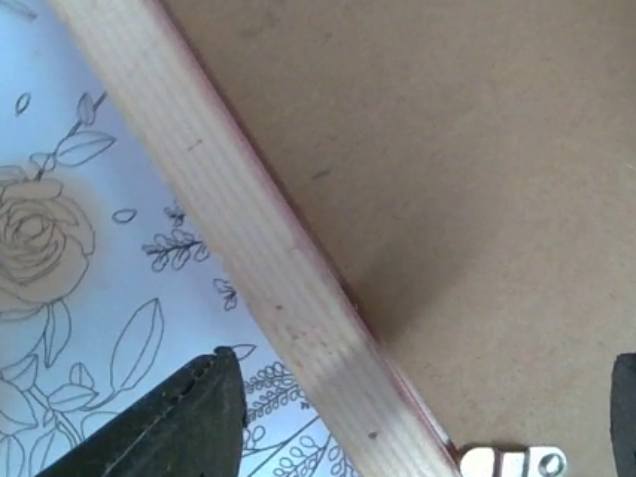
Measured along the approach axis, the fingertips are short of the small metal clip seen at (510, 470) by 2.3 centimeters.
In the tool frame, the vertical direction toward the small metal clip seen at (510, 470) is down.
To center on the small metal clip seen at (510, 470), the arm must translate right.
